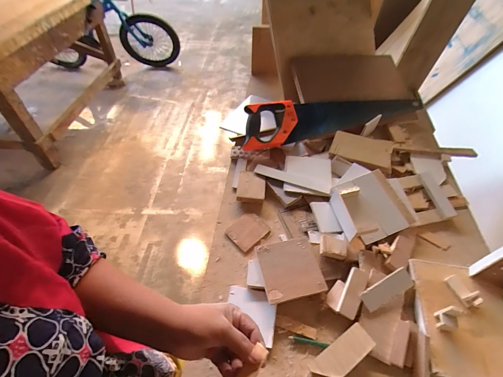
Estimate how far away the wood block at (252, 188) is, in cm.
58.7
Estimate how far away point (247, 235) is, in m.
0.525
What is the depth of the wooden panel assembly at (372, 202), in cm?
53.3
